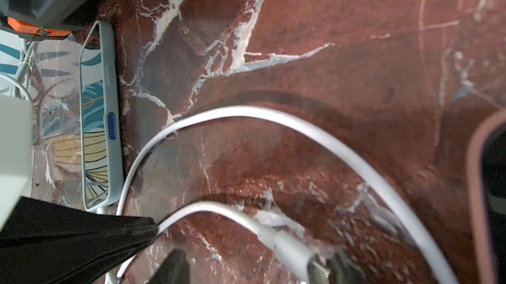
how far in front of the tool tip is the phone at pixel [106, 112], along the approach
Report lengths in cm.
Roughly 13.9 centimetres

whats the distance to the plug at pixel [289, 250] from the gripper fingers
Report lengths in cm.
Roughly 1.6 centimetres

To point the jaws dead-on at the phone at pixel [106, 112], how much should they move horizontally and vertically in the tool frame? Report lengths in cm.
Left: 12.1 centimetres, down: 2.5 centimetres

